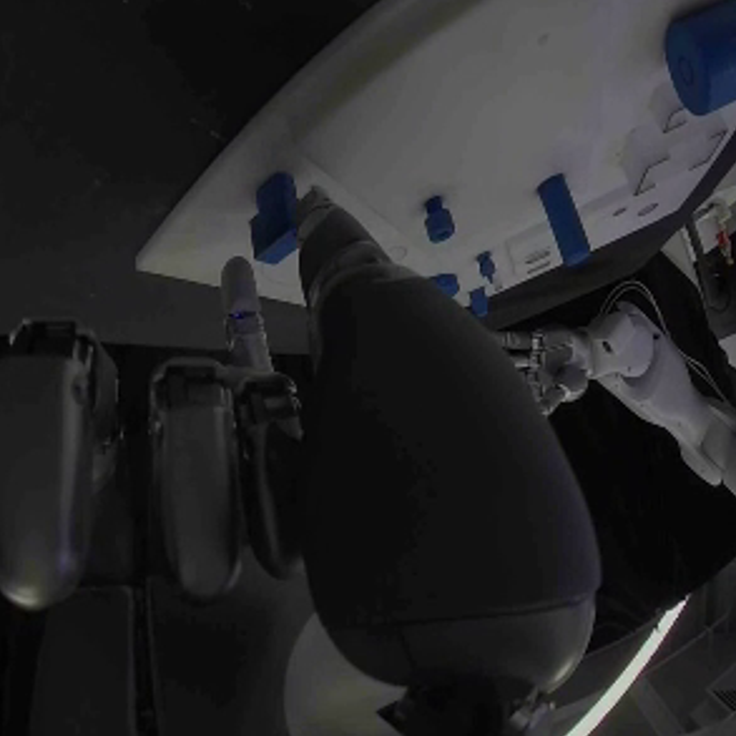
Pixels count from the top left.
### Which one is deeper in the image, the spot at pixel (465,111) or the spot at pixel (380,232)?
spot at pixel (380,232)

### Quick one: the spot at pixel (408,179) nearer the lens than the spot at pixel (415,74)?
Nope

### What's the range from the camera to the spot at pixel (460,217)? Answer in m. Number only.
0.175

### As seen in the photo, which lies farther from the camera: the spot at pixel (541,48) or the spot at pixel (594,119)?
spot at pixel (594,119)

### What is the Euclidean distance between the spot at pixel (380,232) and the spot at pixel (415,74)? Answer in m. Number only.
0.114

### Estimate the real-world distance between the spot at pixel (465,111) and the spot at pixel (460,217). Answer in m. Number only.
0.075

